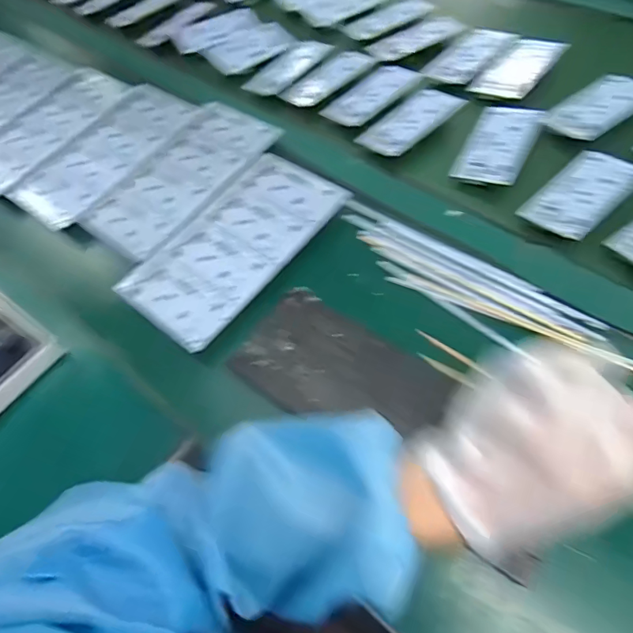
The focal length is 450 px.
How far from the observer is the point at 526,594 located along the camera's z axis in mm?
350

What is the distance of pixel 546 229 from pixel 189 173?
0.385 m

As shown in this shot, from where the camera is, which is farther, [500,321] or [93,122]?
[93,122]

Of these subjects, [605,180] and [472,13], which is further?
[472,13]

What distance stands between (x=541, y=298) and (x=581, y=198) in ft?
0.374

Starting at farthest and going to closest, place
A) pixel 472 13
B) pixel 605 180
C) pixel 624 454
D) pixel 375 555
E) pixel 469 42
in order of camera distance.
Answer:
pixel 472 13 > pixel 469 42 > pixel 605 180 > pixel 375 555 > pixel 624 454

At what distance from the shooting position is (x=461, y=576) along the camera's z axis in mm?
366

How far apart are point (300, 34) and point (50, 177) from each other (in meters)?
0.391

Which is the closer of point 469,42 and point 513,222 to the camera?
point 513,222

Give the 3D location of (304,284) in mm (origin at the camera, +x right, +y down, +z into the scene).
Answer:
(-12, -31, 435)

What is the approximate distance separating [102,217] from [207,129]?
164 millimetres

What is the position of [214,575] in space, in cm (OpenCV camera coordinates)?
(-6.0, 15.1, 26.1)

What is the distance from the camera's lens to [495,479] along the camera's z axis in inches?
9.13

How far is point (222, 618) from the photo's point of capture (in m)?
0.282

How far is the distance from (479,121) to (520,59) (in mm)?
120

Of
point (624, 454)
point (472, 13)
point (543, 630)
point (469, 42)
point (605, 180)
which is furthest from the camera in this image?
point (472, 13)

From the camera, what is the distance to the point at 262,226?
0.462m

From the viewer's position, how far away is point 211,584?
260 mm

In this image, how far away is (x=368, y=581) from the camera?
0.228 metres

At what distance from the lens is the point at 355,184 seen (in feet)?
1.570

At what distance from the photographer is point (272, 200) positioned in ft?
1.569

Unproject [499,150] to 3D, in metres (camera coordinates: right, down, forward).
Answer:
(0.192, -0.174, 0.470)

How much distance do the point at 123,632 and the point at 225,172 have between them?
0.431m
